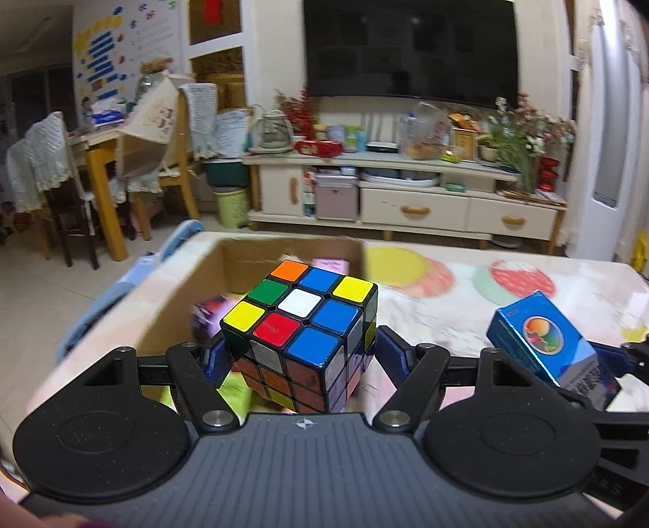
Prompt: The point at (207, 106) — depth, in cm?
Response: It's about 134 cm away.

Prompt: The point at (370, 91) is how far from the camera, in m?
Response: The depth is 1.35 m.

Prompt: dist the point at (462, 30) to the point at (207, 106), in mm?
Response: About 1410 mm apart.

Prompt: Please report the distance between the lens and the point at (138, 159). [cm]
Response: Depth: 123 cm.

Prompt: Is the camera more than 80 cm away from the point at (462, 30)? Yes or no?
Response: Yes

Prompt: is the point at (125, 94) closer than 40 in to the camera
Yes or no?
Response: No

